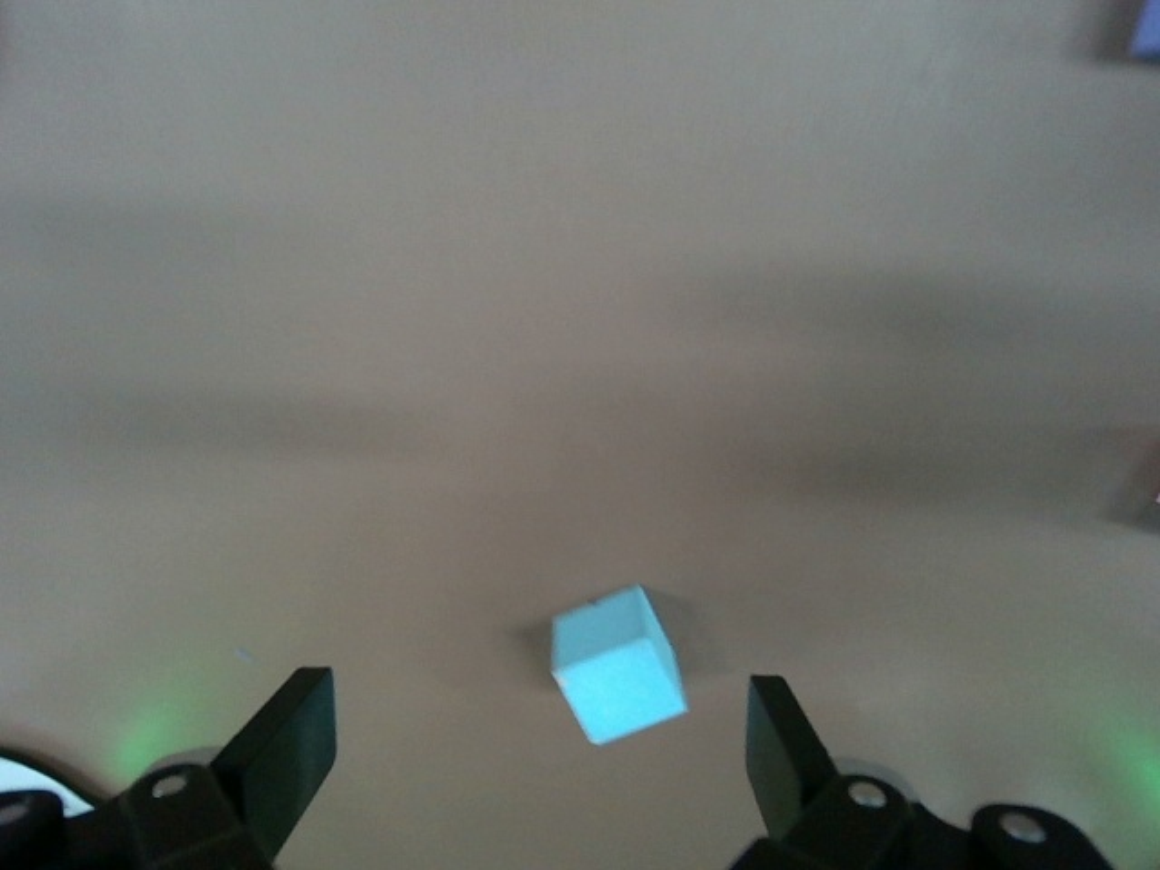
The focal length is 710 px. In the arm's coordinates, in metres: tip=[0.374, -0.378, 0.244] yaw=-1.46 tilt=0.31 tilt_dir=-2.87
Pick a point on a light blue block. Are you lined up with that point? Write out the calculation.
Light blue block: at (613, 660)
Spot straight below the gripper: (542, 384)
Error right in the picture ≈ 0.035 m
Error up in the picture ≈ -0.147 m
Picture right, in the arm's axes = (cos(yaw), sin(yaw)) = (cos(-1.46), sin(-1.46)) = (0.111, -0.994)
Picture up, in the arm's axes = (-sin(yaw), cos(yaw)) = (0.994, 0.111)
Move = error right · picture right + error up · picture up = 0.035 · (0.111, -0.994) + (-0.147) · (0.994, 0.111) = (-0.142, -0.051) m
Target = tip + move = (0.374, -0.378) + (-0.142, -0.051) = (0.232, -0.429) m
Distance to move = √((-0.142)² + (-0.051)²) = 0.151 m
Lined up (within 0.02 m)? 0.151 ≥ 0.02, so no
